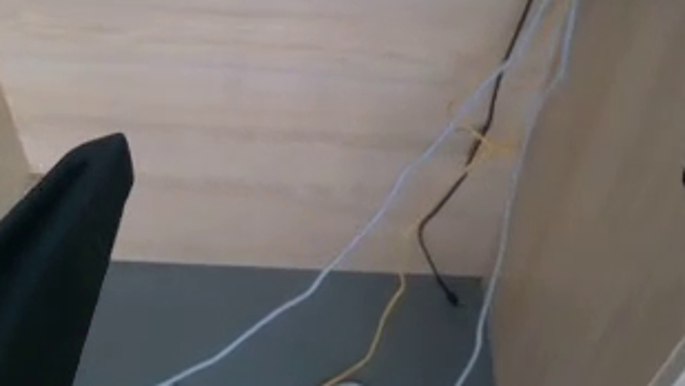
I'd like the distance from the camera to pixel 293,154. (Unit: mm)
The camera depth at pixel 293,154 is 1114mm.

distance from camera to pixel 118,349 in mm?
In camera coordinates, pixel 118,349 has a depth of 1187mm.

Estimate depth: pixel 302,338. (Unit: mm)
The distance between the lens and pixel 302,338 is 1209mm.

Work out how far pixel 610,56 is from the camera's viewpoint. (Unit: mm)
The camera sees pixel 610,56 at a depth of 789mm.

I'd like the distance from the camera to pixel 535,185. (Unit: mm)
Measured from the camera, pixel 535,185 is 1025mm away.

